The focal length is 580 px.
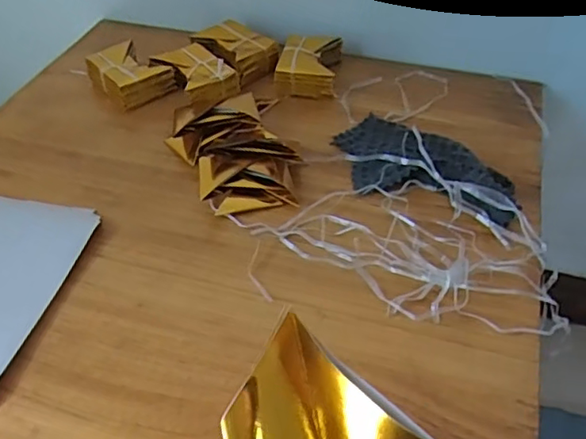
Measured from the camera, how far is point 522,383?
454 millimetres

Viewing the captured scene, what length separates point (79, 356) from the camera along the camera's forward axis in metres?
0.479

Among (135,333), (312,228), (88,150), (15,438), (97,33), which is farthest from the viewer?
(97,33)

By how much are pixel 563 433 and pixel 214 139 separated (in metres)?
0.665

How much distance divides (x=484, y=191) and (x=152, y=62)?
441 mm

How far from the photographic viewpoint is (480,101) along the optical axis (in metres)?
0.731

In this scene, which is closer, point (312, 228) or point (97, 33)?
point (312, 228)

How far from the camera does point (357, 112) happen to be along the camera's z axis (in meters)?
0.712

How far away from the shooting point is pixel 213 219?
58.8cm

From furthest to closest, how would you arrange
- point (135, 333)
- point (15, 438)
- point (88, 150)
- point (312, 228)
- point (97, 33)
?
point (97, 33), point (88, 150), point (312, 228), point (135, 333), point (15, 438)

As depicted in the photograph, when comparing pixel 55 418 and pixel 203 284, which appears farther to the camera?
pixel 203 284

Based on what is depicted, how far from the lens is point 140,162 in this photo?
0.650 m

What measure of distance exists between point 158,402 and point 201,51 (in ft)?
1.547

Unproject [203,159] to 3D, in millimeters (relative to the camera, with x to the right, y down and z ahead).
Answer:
(-97, -65, 621)

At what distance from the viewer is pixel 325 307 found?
51.0cm

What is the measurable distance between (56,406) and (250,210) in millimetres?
257

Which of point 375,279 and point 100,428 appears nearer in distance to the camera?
point 100,428

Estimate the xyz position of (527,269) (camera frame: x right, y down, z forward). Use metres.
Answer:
(0.214, 0.045, 0.532)

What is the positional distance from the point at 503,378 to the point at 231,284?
0.795ft

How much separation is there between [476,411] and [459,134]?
0.356 meters

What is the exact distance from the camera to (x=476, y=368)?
1.522 ft

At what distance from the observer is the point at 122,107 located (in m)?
0.719

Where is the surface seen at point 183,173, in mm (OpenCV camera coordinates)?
(-122, -51, 637)
